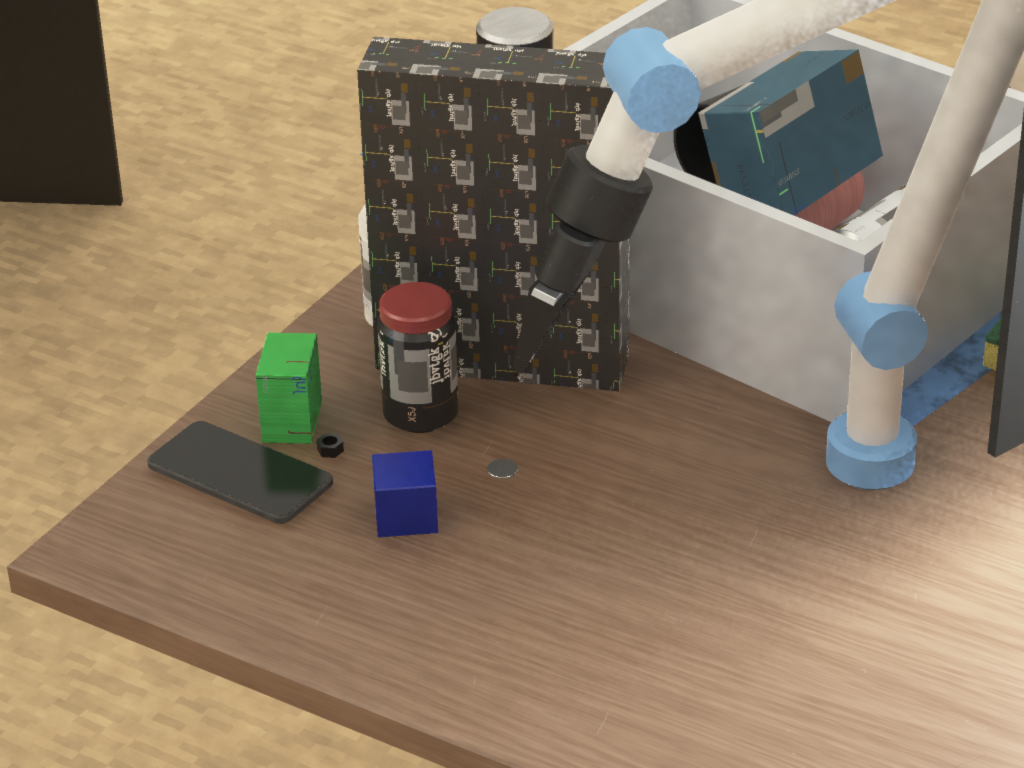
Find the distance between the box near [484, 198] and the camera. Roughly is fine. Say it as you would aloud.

two hundred seven centimetres

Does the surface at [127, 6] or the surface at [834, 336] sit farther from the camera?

the surface at [127, 6]

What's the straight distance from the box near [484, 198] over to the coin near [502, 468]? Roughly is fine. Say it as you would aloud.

twenty-two centimetres

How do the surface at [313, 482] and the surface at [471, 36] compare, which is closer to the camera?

the surface at [313, 482]

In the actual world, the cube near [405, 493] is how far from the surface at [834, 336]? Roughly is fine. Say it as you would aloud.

thirty-seven centimetres

